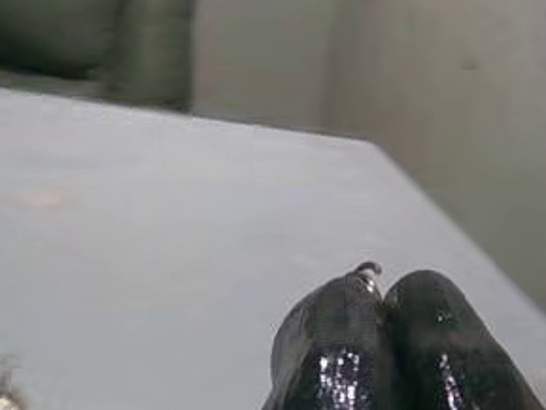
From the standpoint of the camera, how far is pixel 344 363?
7.1 centimetres

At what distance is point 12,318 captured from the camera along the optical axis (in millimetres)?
436

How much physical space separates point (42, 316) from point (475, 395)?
40.8 cm

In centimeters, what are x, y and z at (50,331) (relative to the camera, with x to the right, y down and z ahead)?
(-12.3, 7.1, 42.7)

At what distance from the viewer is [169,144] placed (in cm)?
88.2

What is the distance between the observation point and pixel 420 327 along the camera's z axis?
8.0 centimetres

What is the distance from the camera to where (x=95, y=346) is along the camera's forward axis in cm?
41.9

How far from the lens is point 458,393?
6.8 centimetres

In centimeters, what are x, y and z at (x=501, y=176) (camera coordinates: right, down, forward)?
(28.0, -3.4, 92.8)

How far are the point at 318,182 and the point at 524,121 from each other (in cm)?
26.8

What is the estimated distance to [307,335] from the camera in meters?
0.08

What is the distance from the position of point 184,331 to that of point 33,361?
90mm

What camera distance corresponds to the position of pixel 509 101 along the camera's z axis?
934 millimetres

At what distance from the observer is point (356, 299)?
90 millimetres

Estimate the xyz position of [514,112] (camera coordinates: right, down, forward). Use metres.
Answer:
(0.291, -0.110, 0.917)
